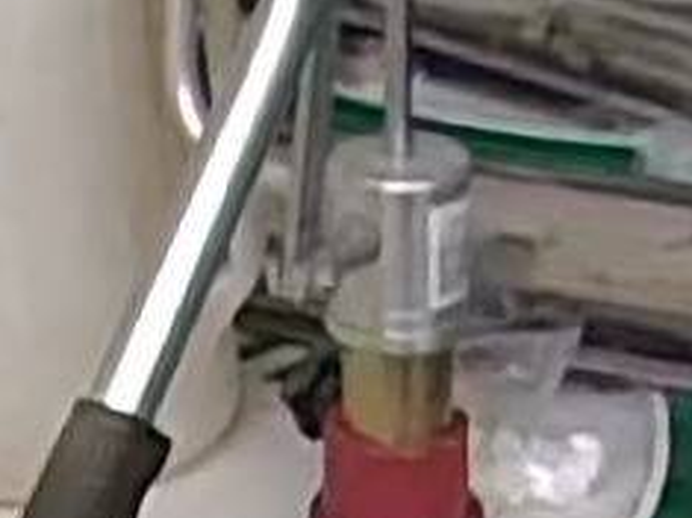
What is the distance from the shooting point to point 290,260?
2.439 feet

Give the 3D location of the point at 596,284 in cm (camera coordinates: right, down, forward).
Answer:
(11.8, 1.2, 103.5)

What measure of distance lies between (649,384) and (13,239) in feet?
0.92

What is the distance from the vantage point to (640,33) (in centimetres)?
143.5

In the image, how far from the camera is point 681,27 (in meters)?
1.46

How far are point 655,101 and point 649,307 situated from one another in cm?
33.4

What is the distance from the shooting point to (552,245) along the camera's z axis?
107.0 cm

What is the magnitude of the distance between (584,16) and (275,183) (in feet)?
2.18

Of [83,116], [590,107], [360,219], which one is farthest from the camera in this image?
[590,107]

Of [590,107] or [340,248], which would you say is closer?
[340,248]

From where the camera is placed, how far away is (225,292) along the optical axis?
0.91 meters

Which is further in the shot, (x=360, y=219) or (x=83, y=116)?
(x=83, y=116)

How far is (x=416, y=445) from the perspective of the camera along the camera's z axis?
832 mm

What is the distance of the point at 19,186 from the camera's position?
33.08 inches

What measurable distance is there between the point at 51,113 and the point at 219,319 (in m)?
0.13

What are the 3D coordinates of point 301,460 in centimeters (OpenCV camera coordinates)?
(-1.8, 8.3, 88.4)

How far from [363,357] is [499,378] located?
5.49 inches

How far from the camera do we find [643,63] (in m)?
1.38

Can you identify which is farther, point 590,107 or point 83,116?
point 590,107

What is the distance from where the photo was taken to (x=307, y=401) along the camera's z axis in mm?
848

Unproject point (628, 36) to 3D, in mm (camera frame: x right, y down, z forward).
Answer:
(186, -147, 1431)

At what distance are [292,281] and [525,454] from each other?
0.18 meters

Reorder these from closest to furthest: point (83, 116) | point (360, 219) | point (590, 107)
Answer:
point (360, 219), point (83, 116), point (590, 107)
